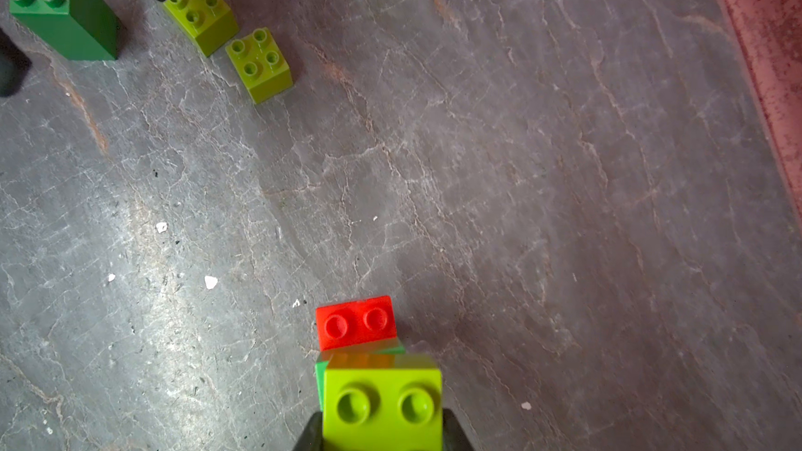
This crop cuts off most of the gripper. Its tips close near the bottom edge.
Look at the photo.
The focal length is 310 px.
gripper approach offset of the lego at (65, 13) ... 6.1 in
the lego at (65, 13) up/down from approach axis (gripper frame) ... up: 4.9 in
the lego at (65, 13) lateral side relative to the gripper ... left
